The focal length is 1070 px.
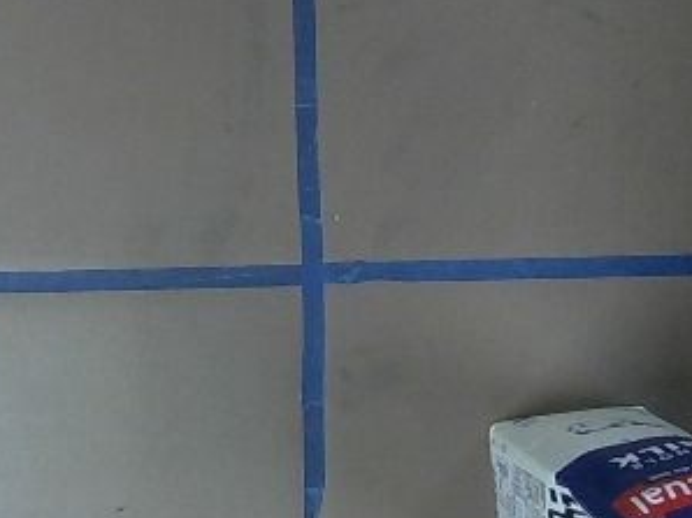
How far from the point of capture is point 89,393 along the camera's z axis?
1.632ft

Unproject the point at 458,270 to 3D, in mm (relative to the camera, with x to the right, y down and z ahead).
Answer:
(53, 6, 505)

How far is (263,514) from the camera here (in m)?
0.506

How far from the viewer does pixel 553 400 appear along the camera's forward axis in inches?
20.17

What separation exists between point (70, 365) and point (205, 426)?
2.71 inches

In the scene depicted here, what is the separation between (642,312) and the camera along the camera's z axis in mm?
512

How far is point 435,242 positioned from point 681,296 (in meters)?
0.120

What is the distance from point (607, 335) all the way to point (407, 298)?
9.7 cm

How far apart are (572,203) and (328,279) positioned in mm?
119

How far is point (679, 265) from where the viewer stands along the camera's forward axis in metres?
0.512

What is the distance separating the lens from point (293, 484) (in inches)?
19.93

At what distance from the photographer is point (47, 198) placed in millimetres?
491

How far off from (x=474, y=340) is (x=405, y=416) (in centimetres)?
4.9

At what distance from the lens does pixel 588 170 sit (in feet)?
1.662

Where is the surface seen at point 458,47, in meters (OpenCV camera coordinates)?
(0.051, -0.095, 0.499)

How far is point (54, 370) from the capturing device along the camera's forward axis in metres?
0.496

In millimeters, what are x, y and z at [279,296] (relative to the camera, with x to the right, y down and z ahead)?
(-31, 17, 500)

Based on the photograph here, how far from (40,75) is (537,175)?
0.757ft
